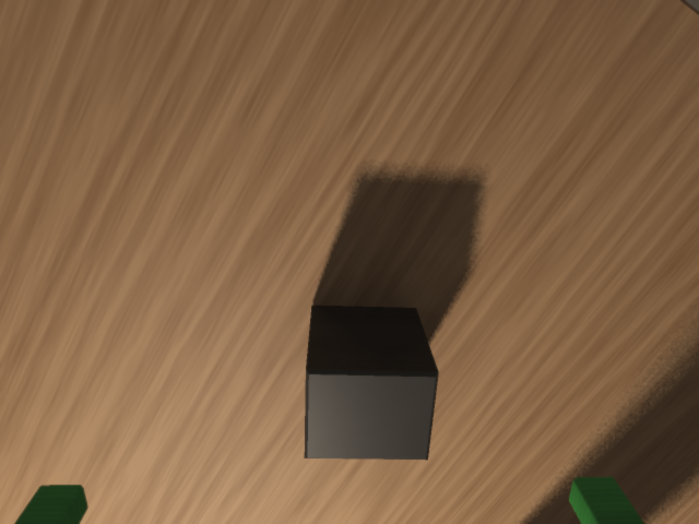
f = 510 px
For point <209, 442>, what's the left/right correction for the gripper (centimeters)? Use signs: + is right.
-6.7
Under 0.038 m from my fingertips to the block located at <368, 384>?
nope
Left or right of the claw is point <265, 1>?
left
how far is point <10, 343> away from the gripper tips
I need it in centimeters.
21.2
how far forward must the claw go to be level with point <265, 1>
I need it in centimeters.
13.8
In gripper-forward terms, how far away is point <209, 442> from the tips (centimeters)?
13.4
